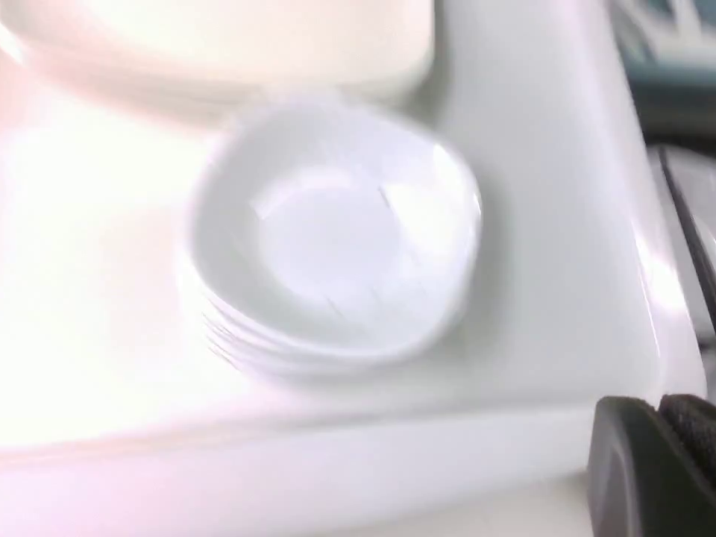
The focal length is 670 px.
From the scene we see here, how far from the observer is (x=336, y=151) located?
0.310 m

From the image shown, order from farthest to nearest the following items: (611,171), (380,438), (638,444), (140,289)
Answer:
(140,289) → (611,171) → (380,438) → (638,444)

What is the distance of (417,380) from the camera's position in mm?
363

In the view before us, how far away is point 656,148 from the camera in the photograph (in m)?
0.457

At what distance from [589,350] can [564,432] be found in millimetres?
62

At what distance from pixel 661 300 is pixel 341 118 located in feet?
0.513

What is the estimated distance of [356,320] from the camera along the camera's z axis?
275 mm

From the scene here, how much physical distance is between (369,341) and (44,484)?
4.87 inches

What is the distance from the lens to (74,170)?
0.357m

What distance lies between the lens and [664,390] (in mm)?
236

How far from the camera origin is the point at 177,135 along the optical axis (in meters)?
0.376

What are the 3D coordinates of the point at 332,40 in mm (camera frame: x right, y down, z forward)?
(-14, -121, 362)

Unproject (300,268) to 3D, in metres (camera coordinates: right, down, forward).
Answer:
(-0.024, 0.000, 0.288)

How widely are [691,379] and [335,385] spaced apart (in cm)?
17.5

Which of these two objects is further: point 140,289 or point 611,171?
point 140,289

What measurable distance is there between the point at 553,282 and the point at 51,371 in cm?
23.4

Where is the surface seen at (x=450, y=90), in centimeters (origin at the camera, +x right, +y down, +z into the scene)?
(5.2, -10.0, 37.6)

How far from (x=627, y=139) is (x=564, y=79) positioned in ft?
0.133

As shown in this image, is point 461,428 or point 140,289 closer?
point 461,428

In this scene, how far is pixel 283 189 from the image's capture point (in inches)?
11.84

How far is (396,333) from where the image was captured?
27.3 cm

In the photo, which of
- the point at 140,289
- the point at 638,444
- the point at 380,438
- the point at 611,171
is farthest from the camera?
the point at 140,289
